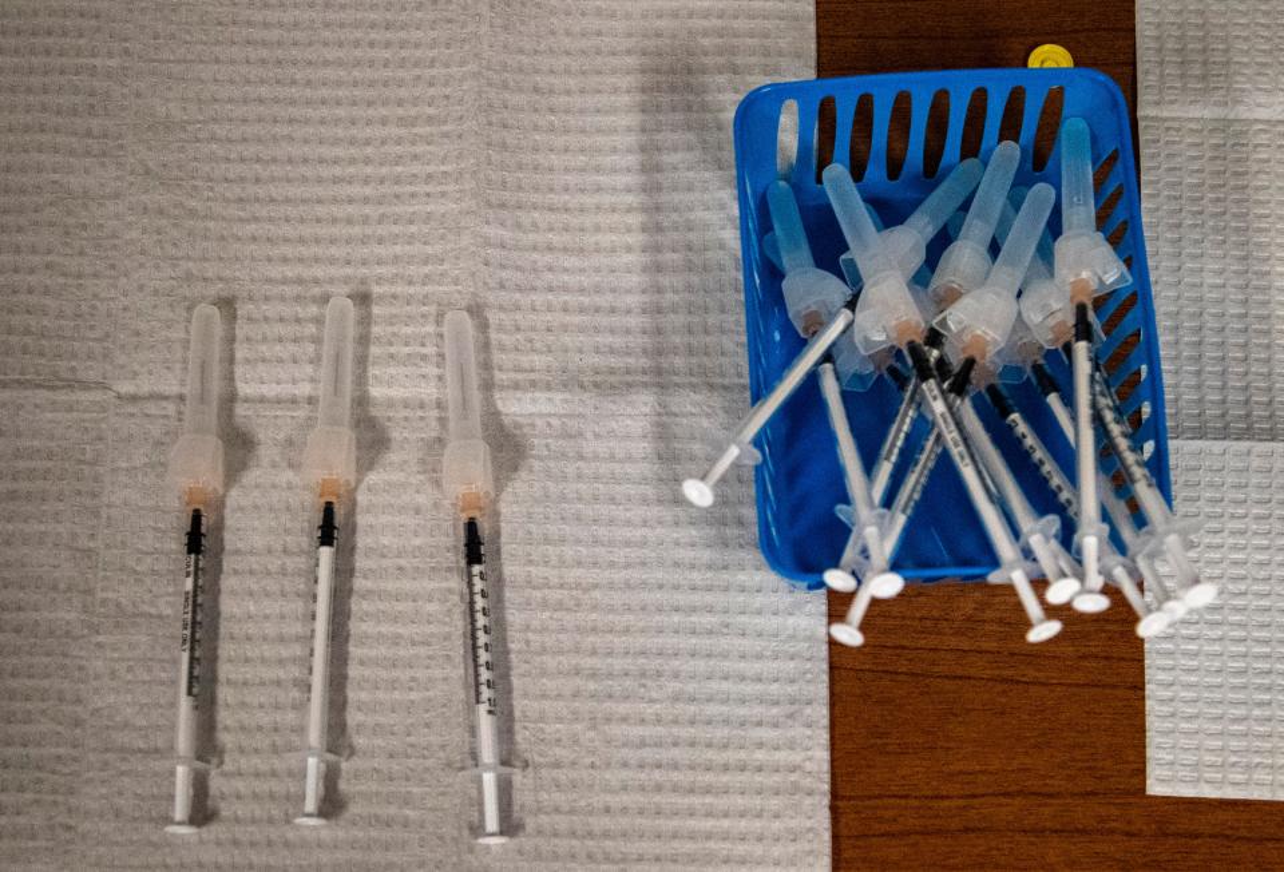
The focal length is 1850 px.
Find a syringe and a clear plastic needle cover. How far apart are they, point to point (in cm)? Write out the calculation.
Syringe: pixel (474, 511), depth ≈ 55.9 cm
Clear plastic needle cover: pixel (466, 423), depth ≈ 56.4 cm
Gap in the image plane ≈ 2.7 cm
Depth gap = 56.4 - 55.9 = 0.5 cm
Straight-line distance = √(gap in the image plane² + depth gap²) = √(2.7² + 0.5²) = 2.7 cm
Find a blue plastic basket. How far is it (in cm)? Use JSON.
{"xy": [872, 411], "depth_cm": 55.4}
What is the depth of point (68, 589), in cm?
56.1
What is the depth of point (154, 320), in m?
0.581
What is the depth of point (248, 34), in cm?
60.1
